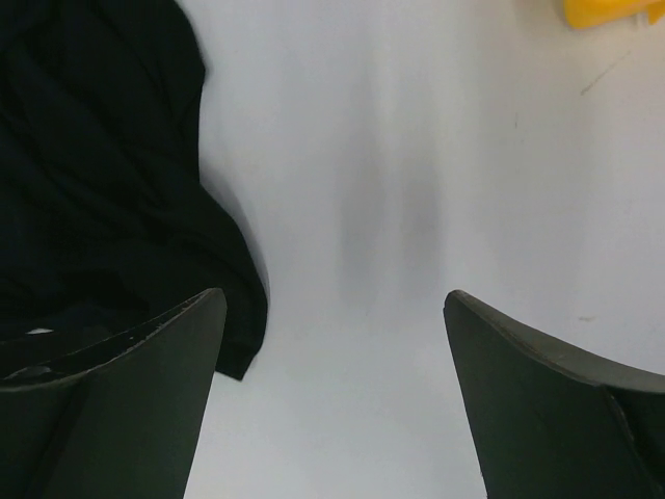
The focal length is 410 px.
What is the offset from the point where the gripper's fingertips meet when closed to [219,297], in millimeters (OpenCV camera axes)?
(-41, -1, -3)

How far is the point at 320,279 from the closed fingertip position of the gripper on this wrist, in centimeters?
14.0

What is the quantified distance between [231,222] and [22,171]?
0.152 m

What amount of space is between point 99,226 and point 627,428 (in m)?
0.326

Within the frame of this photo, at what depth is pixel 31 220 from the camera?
29.1 cm

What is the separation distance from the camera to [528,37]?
9.50 inches

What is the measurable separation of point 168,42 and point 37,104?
0.318ft

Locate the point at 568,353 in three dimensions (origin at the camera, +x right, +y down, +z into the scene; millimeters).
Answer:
(50, 22, 87)

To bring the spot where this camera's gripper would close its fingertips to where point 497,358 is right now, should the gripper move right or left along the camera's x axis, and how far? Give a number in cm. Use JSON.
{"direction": "right", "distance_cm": 4.1}

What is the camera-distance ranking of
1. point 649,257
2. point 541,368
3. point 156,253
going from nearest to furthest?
1. point 541,368
2. point 649,257
3. point 156,253

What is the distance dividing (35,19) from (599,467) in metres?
0.365

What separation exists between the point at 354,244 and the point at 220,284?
96mm

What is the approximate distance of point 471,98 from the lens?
25.2 cm

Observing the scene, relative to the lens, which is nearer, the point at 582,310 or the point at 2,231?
the point at 582,310

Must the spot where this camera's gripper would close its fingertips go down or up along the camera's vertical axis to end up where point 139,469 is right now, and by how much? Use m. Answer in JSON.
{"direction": "down", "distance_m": 0.030}

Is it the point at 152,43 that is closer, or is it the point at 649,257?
the point at 649,257

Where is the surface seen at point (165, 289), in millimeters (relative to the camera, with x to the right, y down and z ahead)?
(-116, 25, 274)

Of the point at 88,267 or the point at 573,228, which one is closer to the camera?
the point at 573,228

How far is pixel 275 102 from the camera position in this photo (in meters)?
0.287

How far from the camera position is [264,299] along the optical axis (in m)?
0.299

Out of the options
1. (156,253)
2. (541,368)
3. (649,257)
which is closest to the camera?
(541,368)

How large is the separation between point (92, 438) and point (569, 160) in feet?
0.866

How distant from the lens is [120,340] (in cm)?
9.7

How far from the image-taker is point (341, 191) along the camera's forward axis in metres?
0.280

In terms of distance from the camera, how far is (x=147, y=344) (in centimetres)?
9.3

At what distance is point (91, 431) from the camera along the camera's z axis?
2.77 inches

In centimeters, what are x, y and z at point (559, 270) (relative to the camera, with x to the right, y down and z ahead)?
(13.6, 1.1, 24.7)
